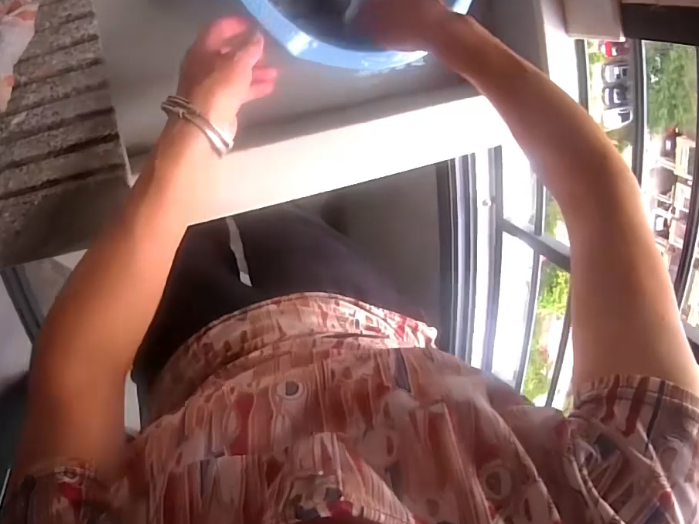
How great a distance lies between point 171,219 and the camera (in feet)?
1.02

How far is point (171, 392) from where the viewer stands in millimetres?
389

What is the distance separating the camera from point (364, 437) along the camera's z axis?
229mm

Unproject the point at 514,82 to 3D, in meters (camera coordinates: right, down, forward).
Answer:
(0.138, -0.133, 0.345)

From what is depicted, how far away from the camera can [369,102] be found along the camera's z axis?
0.53 metres

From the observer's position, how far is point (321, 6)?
441 mm

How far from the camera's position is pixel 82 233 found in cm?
35.1

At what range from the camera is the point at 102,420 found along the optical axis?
0.25 meters

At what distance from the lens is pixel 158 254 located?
310mm

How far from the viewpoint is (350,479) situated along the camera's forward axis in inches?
7.40
